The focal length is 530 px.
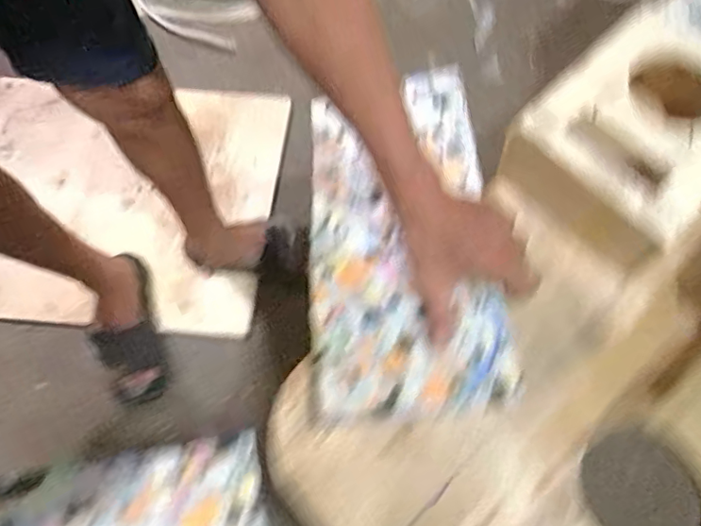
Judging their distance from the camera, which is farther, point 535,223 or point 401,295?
point 535,223

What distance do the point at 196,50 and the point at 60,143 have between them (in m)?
0.36

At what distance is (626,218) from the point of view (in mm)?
424

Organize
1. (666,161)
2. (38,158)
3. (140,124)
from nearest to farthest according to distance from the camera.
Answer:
(666,161)
(140,124)
(38,158)

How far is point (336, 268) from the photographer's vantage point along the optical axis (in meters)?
0.51

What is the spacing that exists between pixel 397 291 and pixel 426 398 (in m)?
0.09

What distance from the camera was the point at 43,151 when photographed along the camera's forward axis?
1.15 meters

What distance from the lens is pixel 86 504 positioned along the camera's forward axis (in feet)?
1.16

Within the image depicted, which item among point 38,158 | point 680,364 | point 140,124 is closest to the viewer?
point 140,124

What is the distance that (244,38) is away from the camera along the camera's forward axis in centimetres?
123.7

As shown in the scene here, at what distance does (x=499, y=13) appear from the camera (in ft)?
3.98

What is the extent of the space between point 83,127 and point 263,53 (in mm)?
406

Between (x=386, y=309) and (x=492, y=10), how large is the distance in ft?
3.34

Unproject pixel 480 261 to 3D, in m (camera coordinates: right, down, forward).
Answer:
(0.105, -0.002, 0.418)

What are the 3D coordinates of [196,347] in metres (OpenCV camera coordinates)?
(-0.269, 0.148, 0.996)

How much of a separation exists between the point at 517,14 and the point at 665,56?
852 millimetres

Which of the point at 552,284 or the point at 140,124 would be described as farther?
the point at 140,124

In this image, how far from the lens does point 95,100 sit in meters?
0.61

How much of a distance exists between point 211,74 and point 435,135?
87.3cm

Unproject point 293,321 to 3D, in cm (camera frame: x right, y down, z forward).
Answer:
(-9.7, 10.3, 97.8)

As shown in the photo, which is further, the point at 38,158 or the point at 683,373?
the point at 38,158

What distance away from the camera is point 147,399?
0.96 metres

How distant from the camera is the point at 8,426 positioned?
976mm
